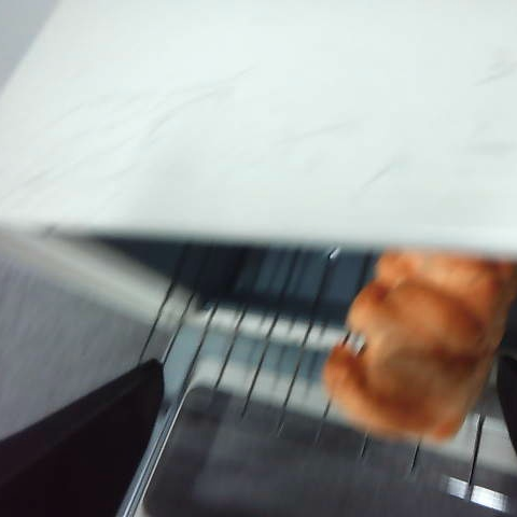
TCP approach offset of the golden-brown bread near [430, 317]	5.4 centimetres
